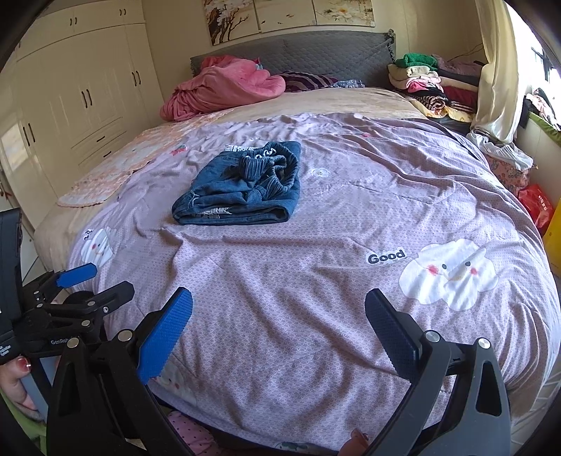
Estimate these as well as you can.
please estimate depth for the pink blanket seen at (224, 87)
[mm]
1117 millimeters

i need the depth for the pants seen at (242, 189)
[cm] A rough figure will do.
29 centimeters

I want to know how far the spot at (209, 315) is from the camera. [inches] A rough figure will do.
8 inches

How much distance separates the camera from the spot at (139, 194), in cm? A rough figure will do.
44 centimeters

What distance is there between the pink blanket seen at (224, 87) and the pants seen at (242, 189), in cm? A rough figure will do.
122 centimeters

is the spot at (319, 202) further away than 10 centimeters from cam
Yes

